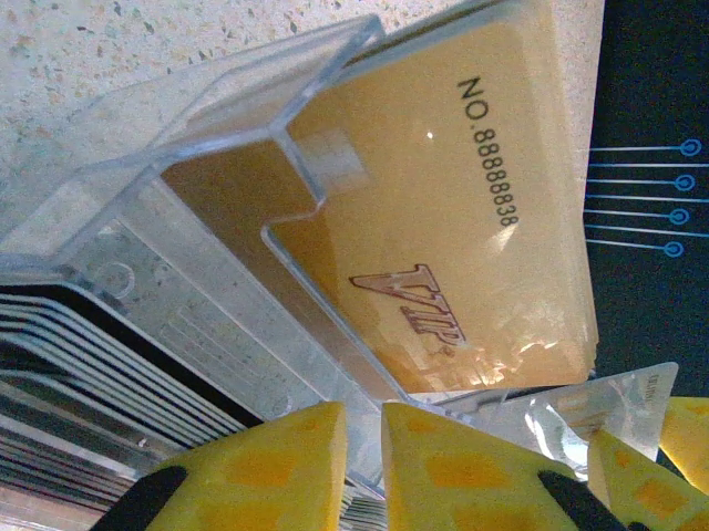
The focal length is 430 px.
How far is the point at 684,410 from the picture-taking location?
0.143 metres

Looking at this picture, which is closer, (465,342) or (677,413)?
(465,342)

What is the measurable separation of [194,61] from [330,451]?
0.411 feet

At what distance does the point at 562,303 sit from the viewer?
7.9 centimetres

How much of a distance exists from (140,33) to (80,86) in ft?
0.079

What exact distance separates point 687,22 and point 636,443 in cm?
49.5

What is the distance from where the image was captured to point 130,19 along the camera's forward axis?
0.121 meters

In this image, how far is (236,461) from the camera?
0.068m

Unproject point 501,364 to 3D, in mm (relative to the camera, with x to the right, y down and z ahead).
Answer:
(32, 22, 94)

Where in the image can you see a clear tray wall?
(199, 288)

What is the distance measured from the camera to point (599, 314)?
0.551 meters

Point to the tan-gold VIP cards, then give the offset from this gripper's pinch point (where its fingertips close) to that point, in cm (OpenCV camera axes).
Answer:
(443,221), offset (1.3, -4.1, -2.3)

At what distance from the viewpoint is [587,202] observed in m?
0.535

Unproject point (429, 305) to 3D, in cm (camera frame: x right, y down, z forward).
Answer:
(1.5, 0.8, 8.4)

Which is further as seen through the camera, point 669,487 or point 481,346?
point 669,487

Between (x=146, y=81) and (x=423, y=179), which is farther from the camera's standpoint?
(x=146, y=81)

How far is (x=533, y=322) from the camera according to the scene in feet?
0.276

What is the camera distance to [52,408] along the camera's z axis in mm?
59

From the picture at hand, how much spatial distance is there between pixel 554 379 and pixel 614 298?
52.4 cm
